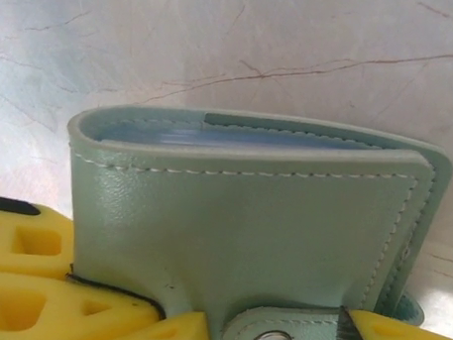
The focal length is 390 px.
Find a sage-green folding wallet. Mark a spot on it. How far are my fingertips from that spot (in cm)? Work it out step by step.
Where the fingertips would meet: at (275, 330), depth ≈ 9.3 cm
Sage-green folding wallet: at (266, 222), depth ≈ 7.6 cm
Forward = object depth - fingertip depth = 7.6 - 9.3 = -1.7 cm
Right of the fingertips ≈ -0.2 cm
Down from the fingertips ≈ -2.8 cm
Total distance = sqrt(forward^2 + right^2 + down^2) = sqrt((-1.7)^2 + (-0.2)^2 + (-2.8)^2) = 3.3 cm
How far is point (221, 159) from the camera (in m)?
0.07
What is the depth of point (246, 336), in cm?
9.0
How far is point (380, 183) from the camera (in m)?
0.07
